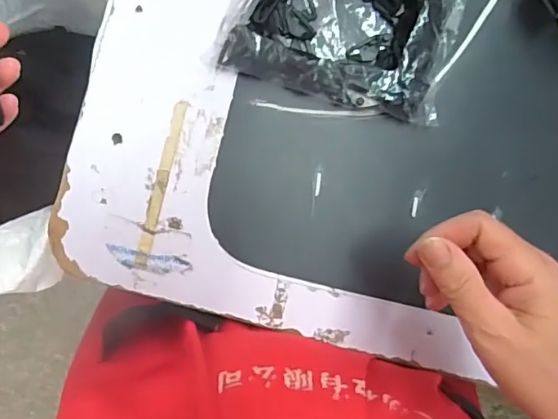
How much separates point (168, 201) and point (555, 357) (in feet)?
0.879

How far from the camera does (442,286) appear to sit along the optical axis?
0.942 ft

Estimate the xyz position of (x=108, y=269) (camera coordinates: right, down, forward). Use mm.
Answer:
(-132, 46, 392)

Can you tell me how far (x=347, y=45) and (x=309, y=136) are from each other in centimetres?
7.9

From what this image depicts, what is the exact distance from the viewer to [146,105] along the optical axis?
0.394 m

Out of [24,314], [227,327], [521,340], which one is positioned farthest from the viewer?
[24,314]

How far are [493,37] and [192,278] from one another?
1.004ft

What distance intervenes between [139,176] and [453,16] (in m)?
0.275

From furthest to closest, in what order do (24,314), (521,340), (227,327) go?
1. (24,314)
2. (227,327)
3. (521,340)

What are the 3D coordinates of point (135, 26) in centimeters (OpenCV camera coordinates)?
(-11.4, -14.6, 39.4)

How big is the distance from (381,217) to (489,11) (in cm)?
19.0

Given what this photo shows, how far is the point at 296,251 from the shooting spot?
0.409m

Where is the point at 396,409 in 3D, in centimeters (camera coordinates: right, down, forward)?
(7.4, 12.7, 34.5)

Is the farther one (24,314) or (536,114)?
(24,314)

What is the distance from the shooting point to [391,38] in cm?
40.3

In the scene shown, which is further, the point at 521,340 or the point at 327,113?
the point at 327,113

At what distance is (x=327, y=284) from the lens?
0.411m

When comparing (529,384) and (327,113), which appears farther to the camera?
(327,113)

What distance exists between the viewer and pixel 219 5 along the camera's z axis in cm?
40.2

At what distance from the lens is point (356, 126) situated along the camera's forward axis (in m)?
0.411

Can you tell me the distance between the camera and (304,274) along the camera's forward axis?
1.344ft

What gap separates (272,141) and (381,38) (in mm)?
118

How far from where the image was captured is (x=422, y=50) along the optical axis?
0.393 metres
